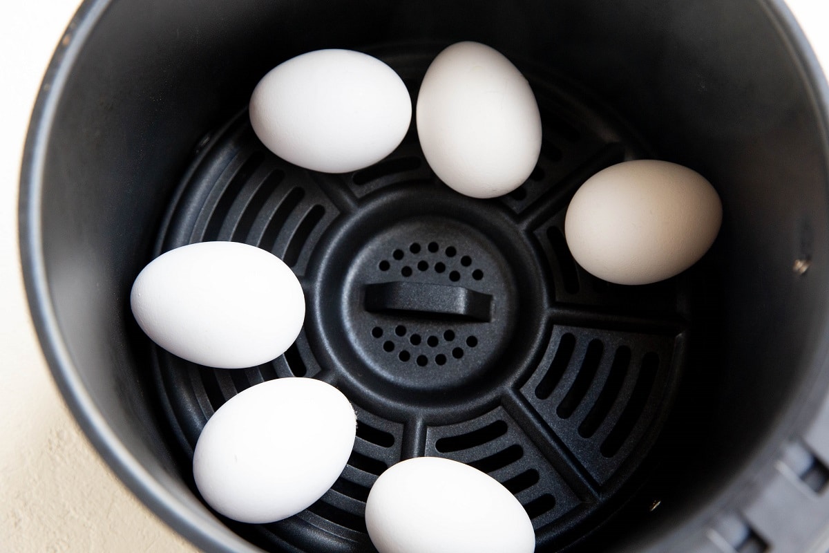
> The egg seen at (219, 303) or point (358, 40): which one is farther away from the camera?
Point (358, 40)
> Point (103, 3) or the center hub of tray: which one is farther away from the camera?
The center hub of tray
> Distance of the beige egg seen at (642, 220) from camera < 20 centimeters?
No
